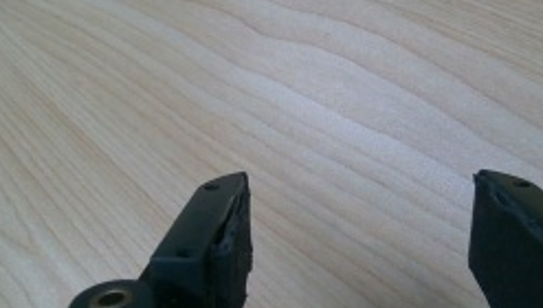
[request] Taking depth into account, what's the distance between the surface at 504,300 and the surface at 93,119 in meters?
[reply] 0.151m.
[request] How far does the camera sit from the surface at 102,146 in meters?
[reply] 0.174m.
[request] how far away is the surface at 93,119 from the camera in this shot
Answer in meters.
[reply] 0.181m.
[request] depth of the surface at 192,133
Answer in meters.
[reply] 0.166m.
[request] How far is the surface at 51,190 from where the picture was taken in meters?
[reply] 0.171m.
